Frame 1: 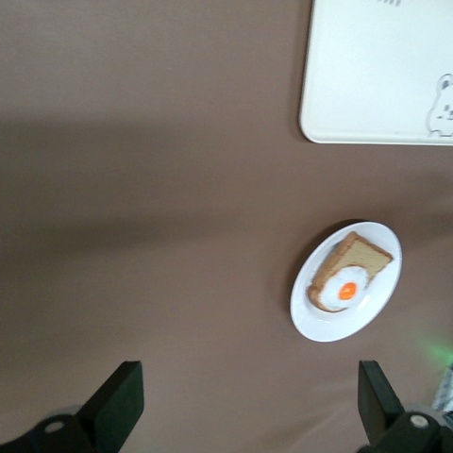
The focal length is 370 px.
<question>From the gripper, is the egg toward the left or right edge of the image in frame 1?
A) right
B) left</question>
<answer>A) right</answer>
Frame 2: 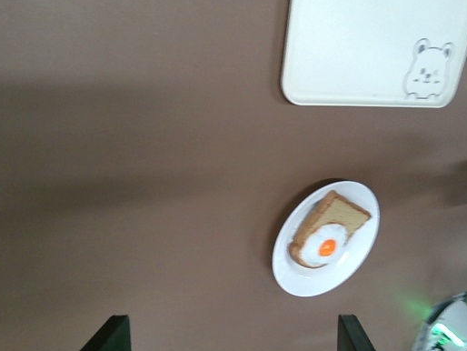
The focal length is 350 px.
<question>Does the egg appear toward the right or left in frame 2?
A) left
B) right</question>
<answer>B) right</answer>
